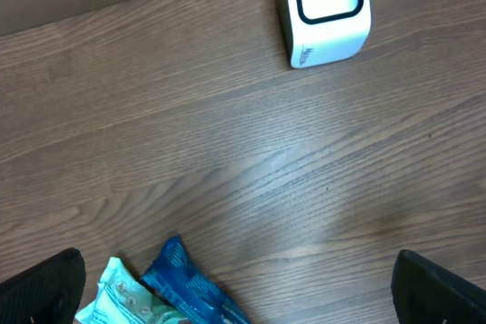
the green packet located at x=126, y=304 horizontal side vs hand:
Left.
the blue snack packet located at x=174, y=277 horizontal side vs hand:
Left.
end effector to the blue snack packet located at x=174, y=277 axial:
6.3 inches.
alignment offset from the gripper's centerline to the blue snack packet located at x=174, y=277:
Left by 2.6 inches, down by 7.1 inches.
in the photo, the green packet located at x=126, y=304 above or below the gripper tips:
Below.
